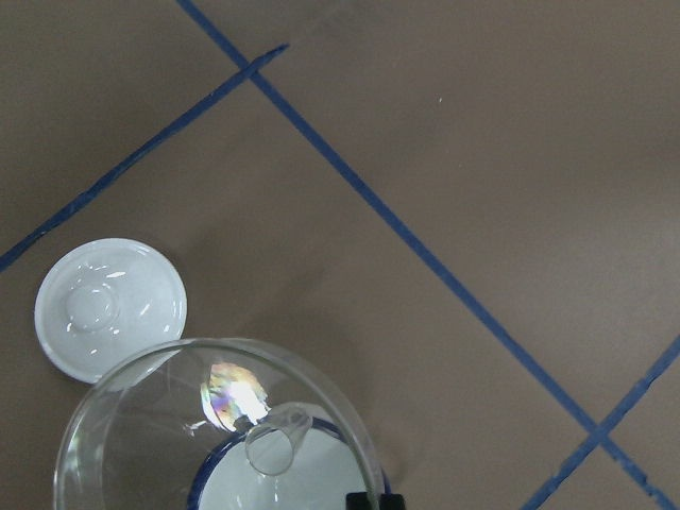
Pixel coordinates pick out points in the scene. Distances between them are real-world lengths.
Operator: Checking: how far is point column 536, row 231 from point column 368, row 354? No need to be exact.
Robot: Approx. 17 centimetres.
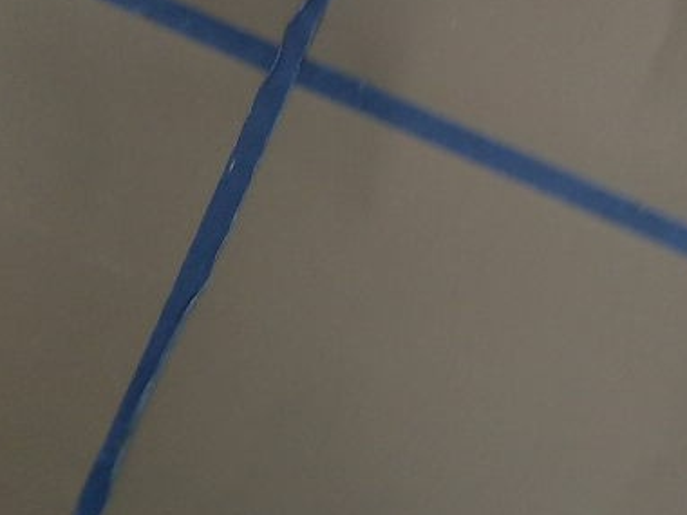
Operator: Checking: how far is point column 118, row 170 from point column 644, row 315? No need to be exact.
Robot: Approx. 18 centimetres.
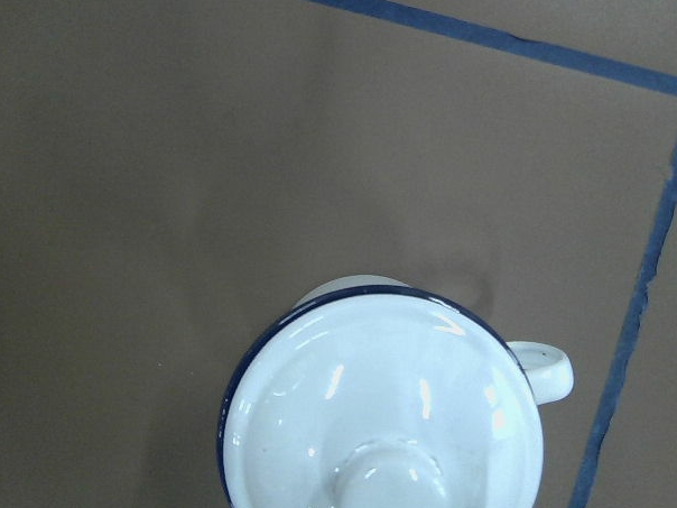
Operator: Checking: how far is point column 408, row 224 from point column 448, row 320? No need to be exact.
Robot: Approx. 11 centimetres.
